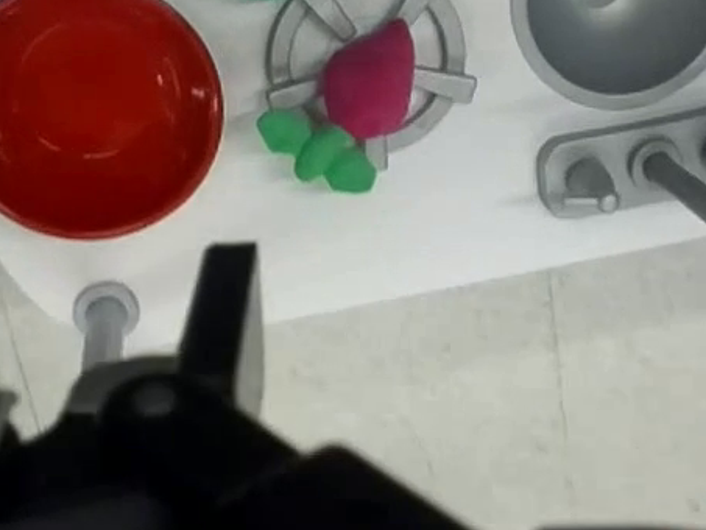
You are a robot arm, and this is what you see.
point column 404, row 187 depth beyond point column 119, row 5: 14 centimetres
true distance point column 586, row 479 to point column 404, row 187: 76 centimetres
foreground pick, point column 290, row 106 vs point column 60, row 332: point column 290, row 106
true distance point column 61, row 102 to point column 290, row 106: 15 centimetres
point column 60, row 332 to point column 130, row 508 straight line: 120 centimetres
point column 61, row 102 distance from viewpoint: 71 centimetres
